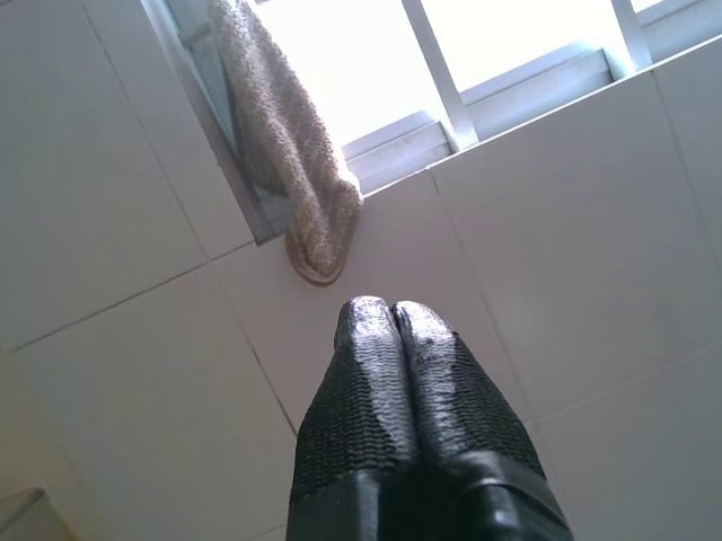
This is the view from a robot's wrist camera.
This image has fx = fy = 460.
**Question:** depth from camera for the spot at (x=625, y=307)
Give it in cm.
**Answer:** 40.5 centimeters

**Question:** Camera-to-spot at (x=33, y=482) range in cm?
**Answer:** 40.8 centimeters

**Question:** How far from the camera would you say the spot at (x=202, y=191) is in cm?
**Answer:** 37.2 centimeters

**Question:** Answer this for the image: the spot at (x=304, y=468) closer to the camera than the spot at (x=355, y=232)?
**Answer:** yes

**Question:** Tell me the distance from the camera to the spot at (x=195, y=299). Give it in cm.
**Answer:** 38.6 centimeters

